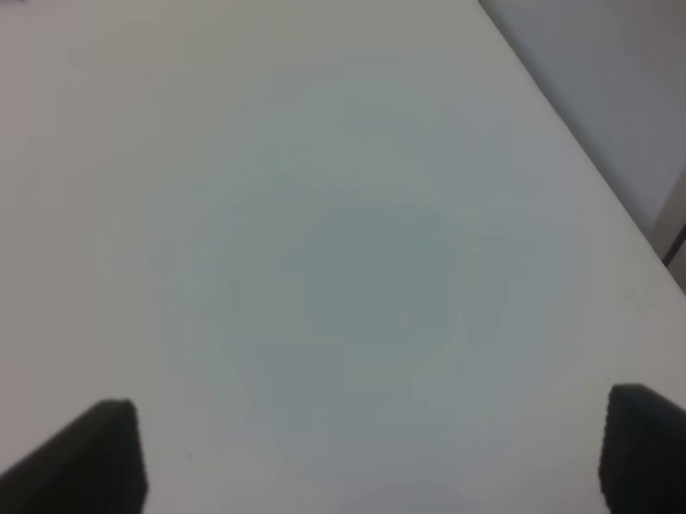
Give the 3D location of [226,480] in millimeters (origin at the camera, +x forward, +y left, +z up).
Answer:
(356, 64, -120)

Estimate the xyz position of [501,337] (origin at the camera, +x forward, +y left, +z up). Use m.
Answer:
(0.396, -0.094, -0.048)

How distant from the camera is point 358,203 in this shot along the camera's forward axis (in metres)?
0.46

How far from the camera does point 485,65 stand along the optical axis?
0.54m

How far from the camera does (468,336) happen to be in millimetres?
398

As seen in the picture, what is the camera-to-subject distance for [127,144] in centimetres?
50.6

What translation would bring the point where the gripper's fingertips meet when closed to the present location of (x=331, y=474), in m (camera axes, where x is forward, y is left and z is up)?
(0.235, 0.010, -0.088)

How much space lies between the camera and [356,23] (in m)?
0.58

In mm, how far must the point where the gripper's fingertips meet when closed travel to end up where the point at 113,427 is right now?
42

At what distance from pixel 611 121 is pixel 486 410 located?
0.726ft

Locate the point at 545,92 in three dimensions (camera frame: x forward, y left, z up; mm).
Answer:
(520, -158, 131)

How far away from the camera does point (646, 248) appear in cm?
42.6

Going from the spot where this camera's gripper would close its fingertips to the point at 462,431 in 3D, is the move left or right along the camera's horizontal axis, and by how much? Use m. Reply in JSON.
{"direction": "right", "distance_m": 0.063}

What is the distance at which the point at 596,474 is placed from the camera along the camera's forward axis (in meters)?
0.35

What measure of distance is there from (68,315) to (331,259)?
172 mm

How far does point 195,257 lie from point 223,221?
0.113ft

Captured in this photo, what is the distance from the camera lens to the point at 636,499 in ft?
0.35

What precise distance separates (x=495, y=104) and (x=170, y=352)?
1.010 feet

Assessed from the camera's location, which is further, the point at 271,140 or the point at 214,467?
the point at 271,140

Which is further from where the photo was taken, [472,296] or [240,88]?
[240,88]

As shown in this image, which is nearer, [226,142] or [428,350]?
[428,350]

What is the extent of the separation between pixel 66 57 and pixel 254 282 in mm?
297

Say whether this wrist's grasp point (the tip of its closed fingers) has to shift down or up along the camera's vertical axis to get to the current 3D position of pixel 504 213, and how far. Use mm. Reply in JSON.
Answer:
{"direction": "up", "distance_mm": 60}

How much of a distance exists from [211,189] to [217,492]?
21.7cm

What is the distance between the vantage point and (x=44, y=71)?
0.56 metres
